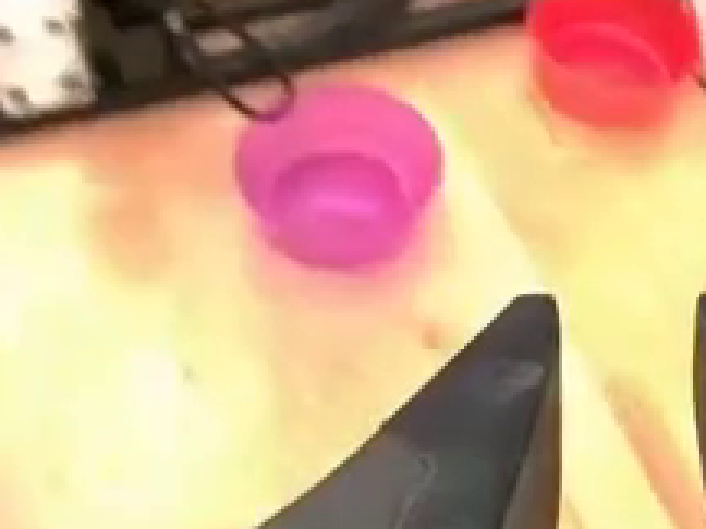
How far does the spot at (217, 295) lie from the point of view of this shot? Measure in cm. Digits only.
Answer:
62.2
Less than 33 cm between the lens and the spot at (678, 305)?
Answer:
Nope.
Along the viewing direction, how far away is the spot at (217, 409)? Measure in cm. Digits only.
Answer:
58.2
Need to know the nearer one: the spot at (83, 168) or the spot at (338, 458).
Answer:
spot at (338, 458)
